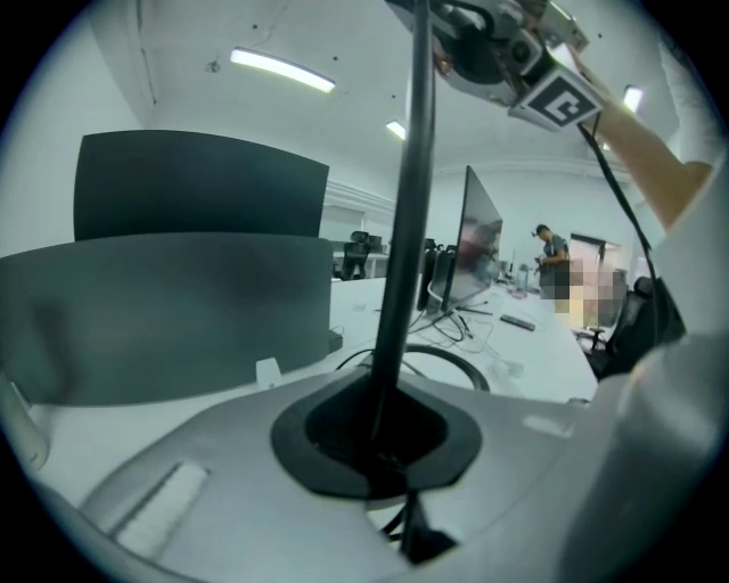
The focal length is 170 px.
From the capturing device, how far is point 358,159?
3.153 meters

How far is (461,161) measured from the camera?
117.55 inches

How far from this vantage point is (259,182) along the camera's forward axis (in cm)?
32.5

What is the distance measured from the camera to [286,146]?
2.290m

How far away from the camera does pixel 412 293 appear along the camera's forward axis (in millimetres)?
71

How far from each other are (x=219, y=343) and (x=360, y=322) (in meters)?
0.419

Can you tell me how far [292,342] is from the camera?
0.935 ft

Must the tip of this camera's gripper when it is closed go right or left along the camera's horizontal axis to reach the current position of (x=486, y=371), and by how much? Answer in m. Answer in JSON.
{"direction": "right", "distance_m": 0.285}

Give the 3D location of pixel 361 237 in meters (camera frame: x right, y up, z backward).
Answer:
(-0.063, 0.880, -2.842)

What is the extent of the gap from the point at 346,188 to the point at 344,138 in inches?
44.26

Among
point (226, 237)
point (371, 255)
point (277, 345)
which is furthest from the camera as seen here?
point (371, 255)

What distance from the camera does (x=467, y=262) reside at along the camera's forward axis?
442 millimetres

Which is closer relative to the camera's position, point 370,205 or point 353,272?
point 353,272

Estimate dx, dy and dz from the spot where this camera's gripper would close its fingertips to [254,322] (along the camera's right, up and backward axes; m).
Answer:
(-0.177, 0.002, -0.124)

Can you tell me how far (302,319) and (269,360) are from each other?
9.3cm

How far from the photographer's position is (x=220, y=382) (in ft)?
0.697

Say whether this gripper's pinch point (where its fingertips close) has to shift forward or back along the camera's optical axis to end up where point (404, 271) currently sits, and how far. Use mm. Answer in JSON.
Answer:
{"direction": "back", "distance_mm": 42}

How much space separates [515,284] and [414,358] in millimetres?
1240

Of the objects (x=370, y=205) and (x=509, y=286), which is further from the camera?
(x=370, y=205)

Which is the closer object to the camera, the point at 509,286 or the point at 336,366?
the point at 336,366

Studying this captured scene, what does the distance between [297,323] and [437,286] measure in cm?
49.4

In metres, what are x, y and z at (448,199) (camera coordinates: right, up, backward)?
(1.851, 2.000, -3.373)

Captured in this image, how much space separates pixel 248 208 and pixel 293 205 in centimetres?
11.4

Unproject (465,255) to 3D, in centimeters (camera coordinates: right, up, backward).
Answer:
(26.8, 9.0, -41.8)

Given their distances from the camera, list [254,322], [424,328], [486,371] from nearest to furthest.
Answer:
[254,322]
[486,371]
[424,328]

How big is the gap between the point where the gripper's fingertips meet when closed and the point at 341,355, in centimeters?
30.4

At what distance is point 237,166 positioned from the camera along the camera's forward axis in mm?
277
